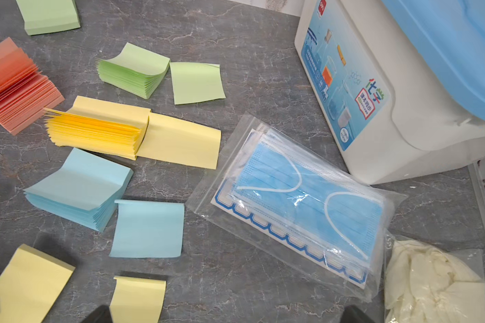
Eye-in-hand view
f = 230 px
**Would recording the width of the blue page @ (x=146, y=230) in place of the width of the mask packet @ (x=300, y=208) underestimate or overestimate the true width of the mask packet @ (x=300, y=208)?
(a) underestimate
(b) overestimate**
(a) underestimate

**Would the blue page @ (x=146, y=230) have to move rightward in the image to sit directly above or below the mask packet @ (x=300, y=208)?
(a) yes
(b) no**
(a) yes

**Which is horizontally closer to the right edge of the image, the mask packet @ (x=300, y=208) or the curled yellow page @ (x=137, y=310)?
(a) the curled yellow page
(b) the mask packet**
(b) the mask packet

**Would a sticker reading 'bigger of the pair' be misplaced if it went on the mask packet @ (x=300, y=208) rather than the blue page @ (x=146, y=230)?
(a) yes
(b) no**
(b) no

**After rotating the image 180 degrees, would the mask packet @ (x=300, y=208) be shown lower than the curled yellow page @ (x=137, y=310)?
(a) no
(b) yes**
(b) yes

